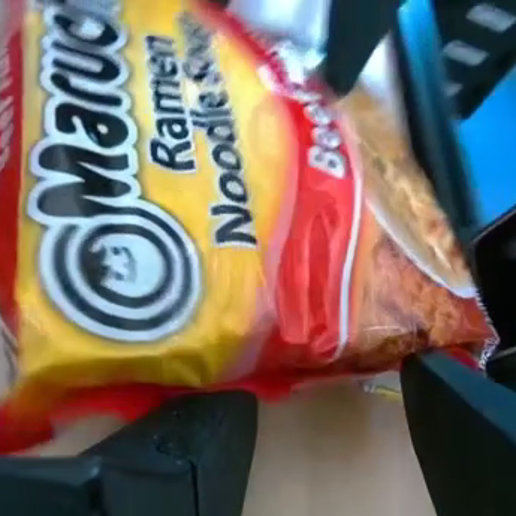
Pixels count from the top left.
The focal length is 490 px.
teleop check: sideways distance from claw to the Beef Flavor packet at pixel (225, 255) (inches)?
For the Beef Flavor packet at pixel (225, 255): 0.8 in to the left.
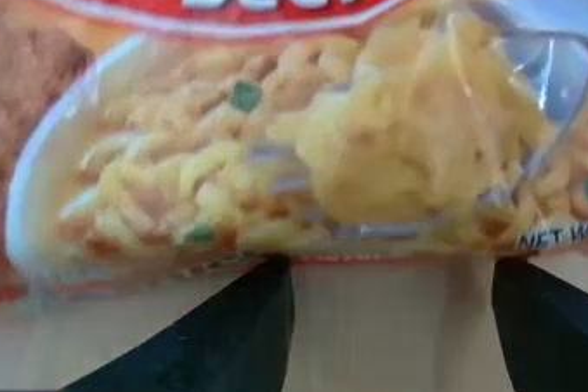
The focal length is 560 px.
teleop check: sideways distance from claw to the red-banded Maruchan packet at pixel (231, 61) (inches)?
For the red-banded Maruchan packet at pixel (231, 61): 1.0 in to the left.
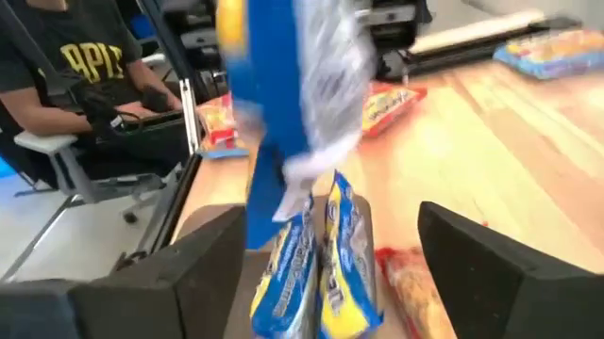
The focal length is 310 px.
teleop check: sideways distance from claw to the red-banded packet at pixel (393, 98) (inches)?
For the red-banded packet at pixel (393, 98): 5.5 in to the right.
